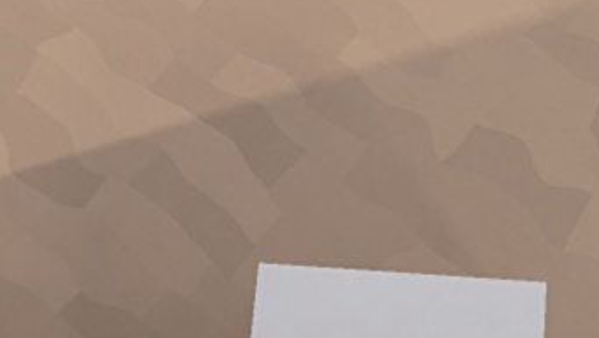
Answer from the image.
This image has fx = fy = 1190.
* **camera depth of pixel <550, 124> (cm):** 21.8
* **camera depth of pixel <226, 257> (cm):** 21.8
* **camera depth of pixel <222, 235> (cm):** 21.9
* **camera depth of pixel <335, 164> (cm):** 22.0
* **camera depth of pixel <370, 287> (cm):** 16.5
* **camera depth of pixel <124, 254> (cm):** 22.1
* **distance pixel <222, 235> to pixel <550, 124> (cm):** 6.4
